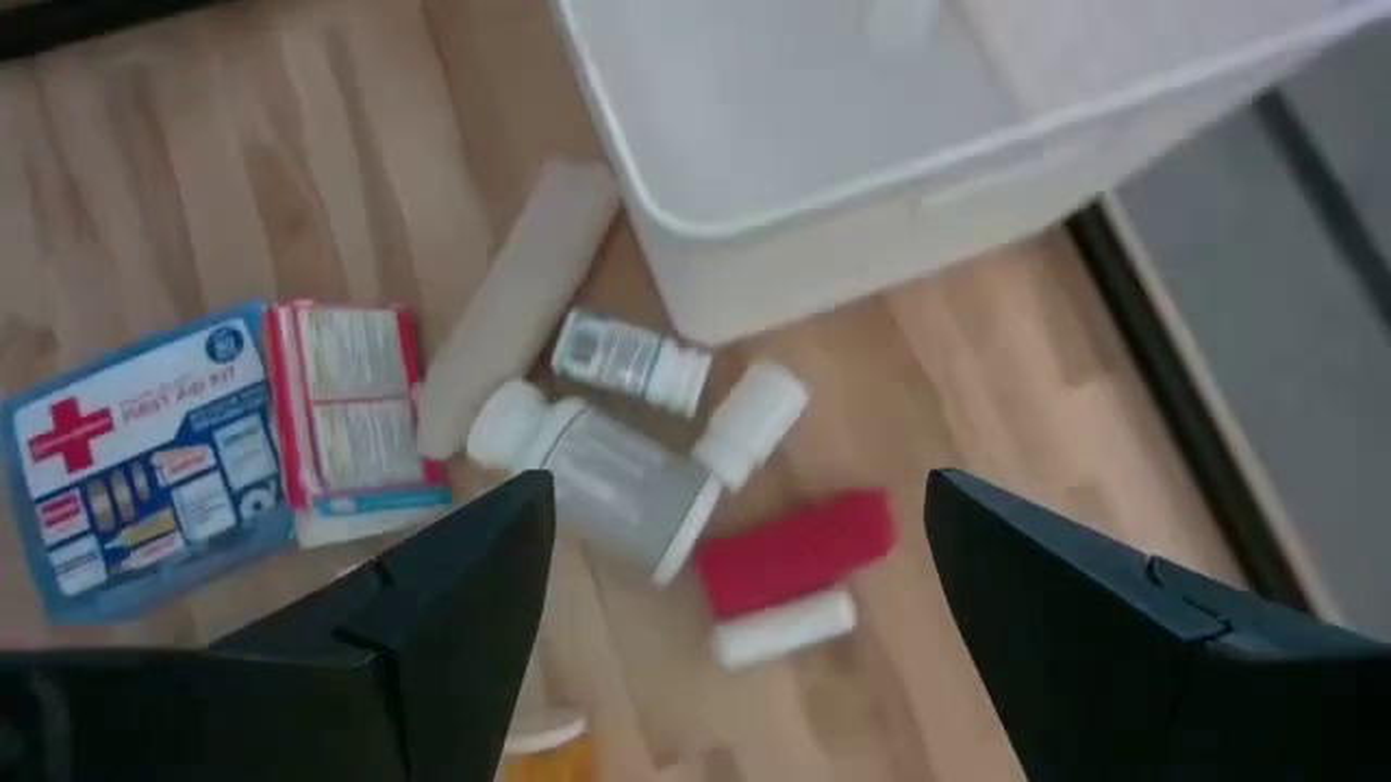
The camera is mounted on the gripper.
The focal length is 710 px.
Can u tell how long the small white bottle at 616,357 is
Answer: Approximately 3.2 inches
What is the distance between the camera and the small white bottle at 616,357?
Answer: Approximately 15.1 inches
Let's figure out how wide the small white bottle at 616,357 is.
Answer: Approximately 1.4 inches
